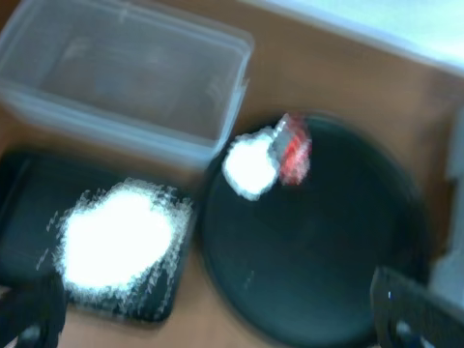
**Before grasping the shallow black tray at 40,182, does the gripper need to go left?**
yes

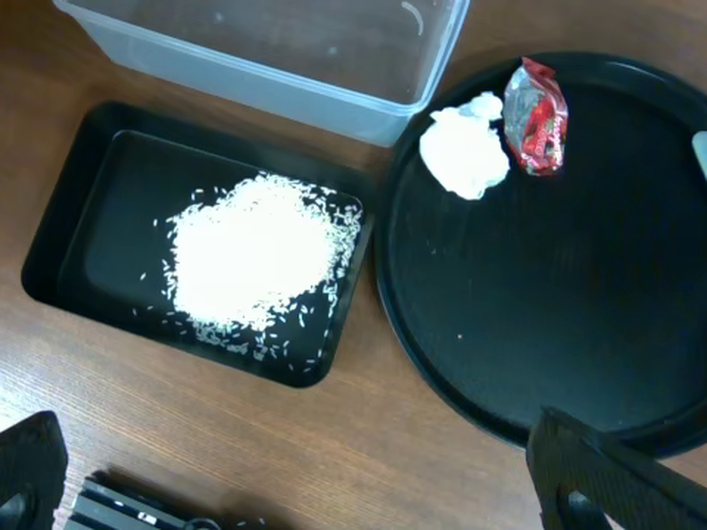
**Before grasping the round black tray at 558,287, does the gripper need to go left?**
no

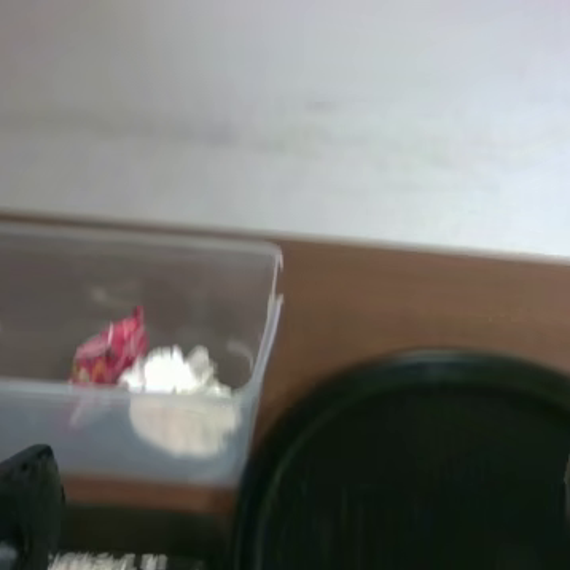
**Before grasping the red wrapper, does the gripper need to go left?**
yes

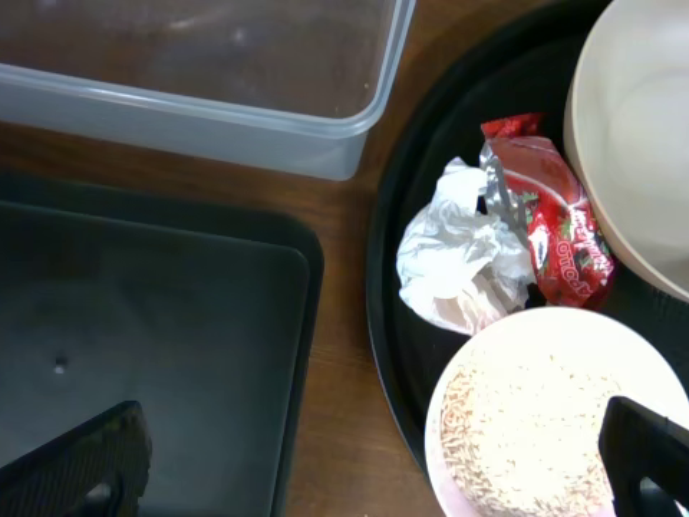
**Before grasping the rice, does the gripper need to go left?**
no

